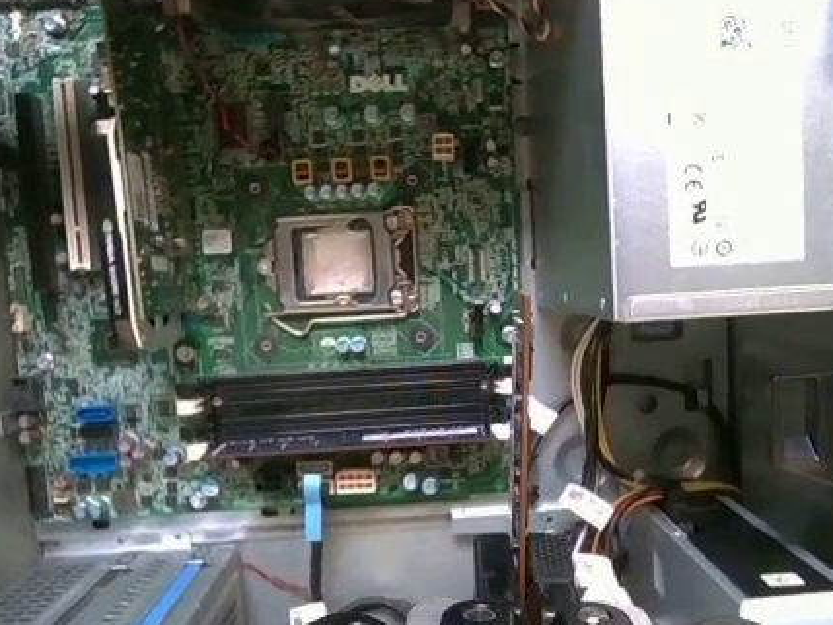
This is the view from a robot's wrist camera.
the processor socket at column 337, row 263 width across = 48 mm
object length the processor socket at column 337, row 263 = 67 mm
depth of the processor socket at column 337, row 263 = 366 mm
